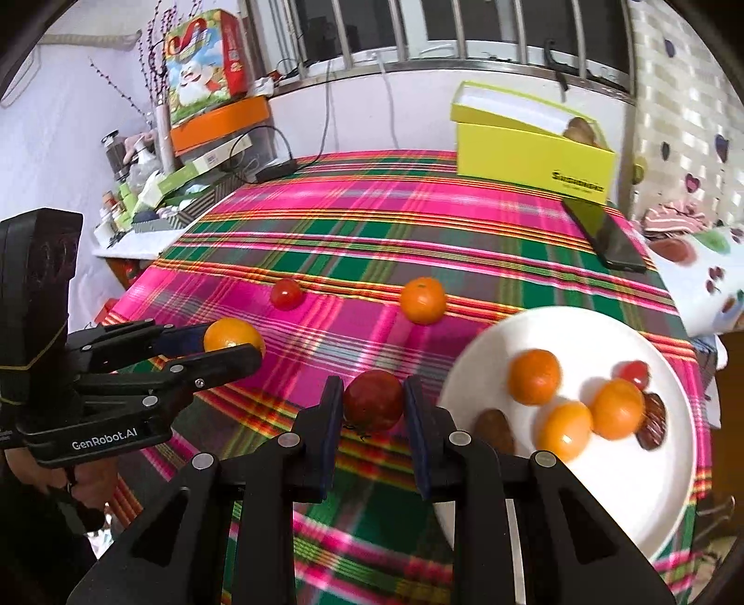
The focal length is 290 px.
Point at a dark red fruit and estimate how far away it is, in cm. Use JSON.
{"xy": [373, 401], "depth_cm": 10.6}
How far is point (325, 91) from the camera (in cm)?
57.0
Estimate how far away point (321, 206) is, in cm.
40.3
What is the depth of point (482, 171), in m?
0.404
